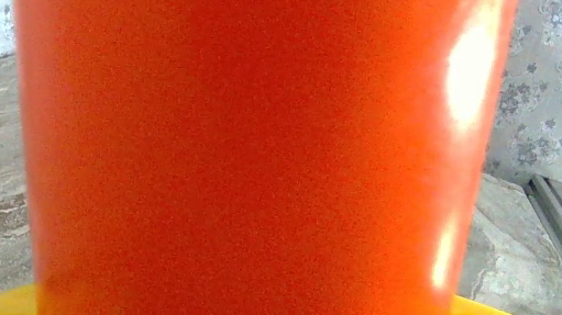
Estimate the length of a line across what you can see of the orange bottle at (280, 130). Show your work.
Physical span ≈ 5.4 cm
Edge pixels: (24, 130), (488, 130)
Span in pixels = 488 - 24 = 464 px
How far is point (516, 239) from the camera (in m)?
0.469
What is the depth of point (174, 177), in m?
0.044
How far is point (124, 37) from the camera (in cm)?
4.2
